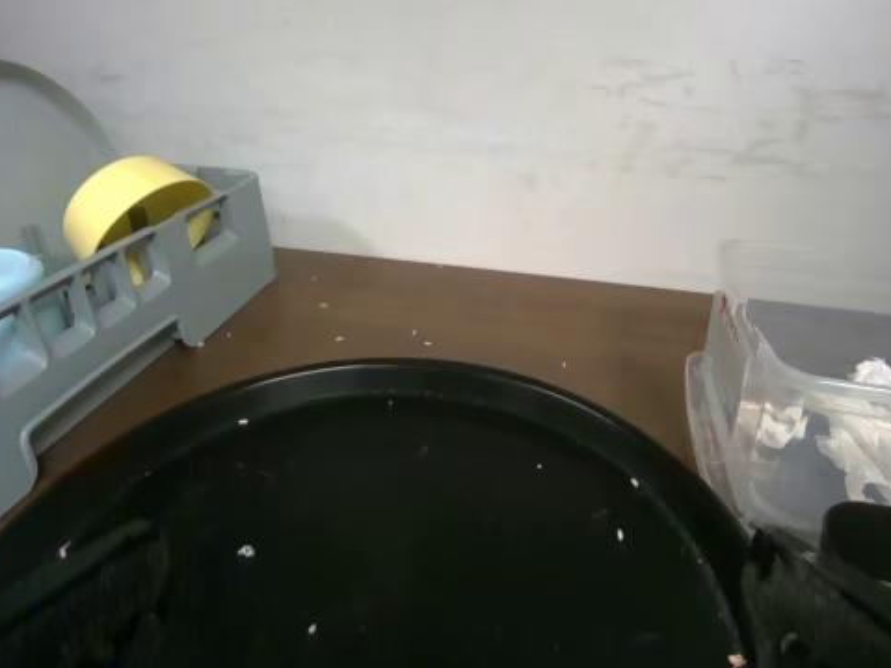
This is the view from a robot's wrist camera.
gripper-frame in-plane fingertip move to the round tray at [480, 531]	Right by 0.014 meters / down by 0.157 meters.
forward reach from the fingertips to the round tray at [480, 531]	0.175 meters.
